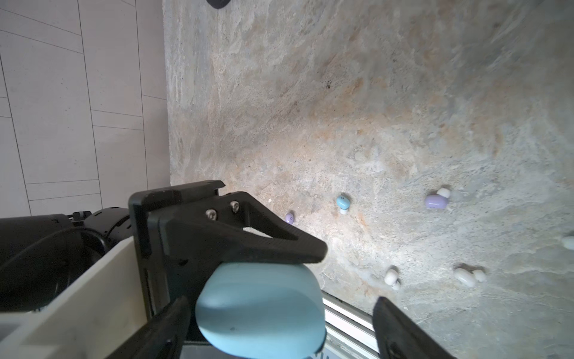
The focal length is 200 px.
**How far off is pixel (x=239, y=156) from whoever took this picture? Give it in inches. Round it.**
Approximately 18 in.

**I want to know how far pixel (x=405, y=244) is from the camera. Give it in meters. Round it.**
Approximately 0.28 m.

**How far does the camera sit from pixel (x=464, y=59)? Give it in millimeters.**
Approximately 219 mm.

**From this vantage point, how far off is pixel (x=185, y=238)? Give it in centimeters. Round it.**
Approximately 10 cm.

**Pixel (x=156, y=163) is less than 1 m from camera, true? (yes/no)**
Yes.

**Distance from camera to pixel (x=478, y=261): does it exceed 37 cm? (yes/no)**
No.

